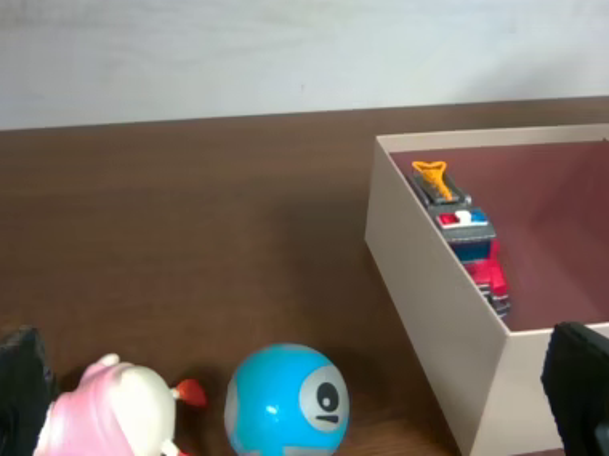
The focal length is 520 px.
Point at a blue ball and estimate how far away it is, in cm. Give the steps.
Position in the image: (289, 405)
Edges: (226, 400), (348, 400)
Size in the image = 348 − 226 = 122 px
True size ≈ 5.5 cm
Depth = focal length × true size / size in the image = 520 × 5.5 / 122 = 23.4 cm
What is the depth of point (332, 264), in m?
0.391
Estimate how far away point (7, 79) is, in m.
0.558
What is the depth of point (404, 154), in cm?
37.9
